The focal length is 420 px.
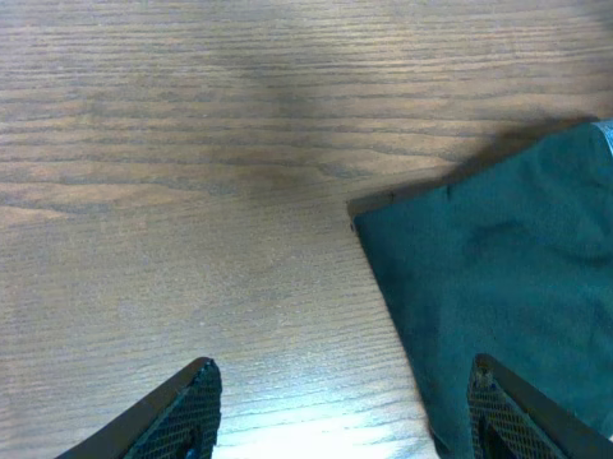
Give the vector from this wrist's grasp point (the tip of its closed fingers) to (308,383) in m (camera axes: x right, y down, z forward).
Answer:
(-0.004, 0.064, 0.170)

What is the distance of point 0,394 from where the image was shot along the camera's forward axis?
25.1 centimetres

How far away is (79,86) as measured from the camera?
0.296 metres

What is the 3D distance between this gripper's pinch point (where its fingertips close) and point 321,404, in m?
0.184

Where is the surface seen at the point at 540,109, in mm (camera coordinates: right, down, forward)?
(191, -98, 323)

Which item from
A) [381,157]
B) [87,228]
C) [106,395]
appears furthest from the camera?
[381,157]

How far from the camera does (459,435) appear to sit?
26.0 centimetres

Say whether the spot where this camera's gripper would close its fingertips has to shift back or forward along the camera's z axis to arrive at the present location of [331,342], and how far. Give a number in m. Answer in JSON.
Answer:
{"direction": "forward", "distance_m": 0.176}

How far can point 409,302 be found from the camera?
0.910 ft

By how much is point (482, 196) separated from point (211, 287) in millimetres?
196

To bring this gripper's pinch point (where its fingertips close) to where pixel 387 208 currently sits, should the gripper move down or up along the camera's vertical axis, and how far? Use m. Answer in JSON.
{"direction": "up", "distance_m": 0.049}

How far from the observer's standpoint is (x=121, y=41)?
306 mm

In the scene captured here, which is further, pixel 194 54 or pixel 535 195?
pixel 194 54

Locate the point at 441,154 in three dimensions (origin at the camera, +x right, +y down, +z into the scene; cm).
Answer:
(10.2, -5.6, 30.7)

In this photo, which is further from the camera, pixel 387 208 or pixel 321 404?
pixel 387 208

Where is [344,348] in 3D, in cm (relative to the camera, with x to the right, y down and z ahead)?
(2.5, 7.8, 27.1)

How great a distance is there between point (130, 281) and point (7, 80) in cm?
16.3

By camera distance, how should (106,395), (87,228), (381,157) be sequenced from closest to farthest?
1. (106,395)
2. (87,228)
3. (381,157)

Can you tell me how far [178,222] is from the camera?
28.1 cm

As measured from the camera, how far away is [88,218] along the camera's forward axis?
0.276m

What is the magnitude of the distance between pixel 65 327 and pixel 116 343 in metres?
0.032

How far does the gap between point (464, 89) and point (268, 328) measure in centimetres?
23.5

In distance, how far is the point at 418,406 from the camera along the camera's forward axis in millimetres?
266

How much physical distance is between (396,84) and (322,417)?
0.245m

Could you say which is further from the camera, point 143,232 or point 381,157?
point 381,157

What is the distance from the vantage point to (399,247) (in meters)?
0.283

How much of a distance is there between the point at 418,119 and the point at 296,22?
120 millimetres
